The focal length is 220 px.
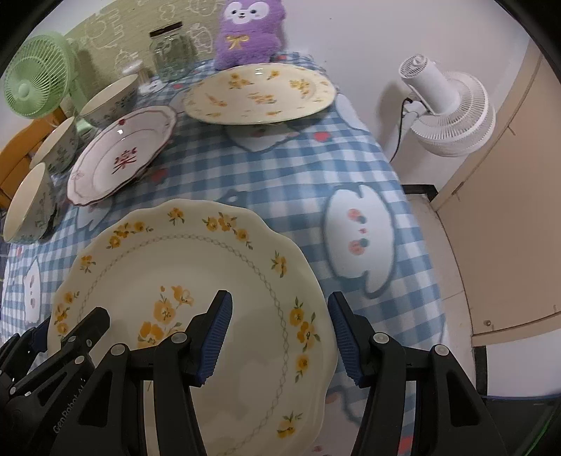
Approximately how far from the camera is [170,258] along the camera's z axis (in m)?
0.16

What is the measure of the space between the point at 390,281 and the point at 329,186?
0.10 m

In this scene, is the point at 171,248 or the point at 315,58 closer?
the point at 171,248

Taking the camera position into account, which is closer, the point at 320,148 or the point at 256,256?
the point at 256,256

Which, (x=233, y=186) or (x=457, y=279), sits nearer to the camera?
(x=233, y=186)

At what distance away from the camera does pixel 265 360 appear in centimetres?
12.1

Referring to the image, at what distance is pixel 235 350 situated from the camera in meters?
0.13

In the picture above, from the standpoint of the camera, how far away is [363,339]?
76 mm

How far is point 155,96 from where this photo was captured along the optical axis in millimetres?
297

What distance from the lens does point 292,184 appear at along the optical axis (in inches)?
7.76

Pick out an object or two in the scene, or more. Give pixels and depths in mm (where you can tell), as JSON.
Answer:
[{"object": "matching yellow-flowered plate", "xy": [259, 91], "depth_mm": 271}, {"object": "white fan", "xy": [445, 105]}, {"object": "beige cabinet", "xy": [508, 210]}]

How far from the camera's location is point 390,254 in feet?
0.55

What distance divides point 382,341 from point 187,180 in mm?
213

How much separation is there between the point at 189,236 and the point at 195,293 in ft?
0.15

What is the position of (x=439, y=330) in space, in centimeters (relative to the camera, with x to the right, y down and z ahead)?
(14.0, 7.9, 13.9)

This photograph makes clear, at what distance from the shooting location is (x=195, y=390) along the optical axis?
11.0 centimetres

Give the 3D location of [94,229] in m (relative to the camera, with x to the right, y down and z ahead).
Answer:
(-0.210, -0.013, 0.179)

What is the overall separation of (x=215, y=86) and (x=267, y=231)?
0.27 m
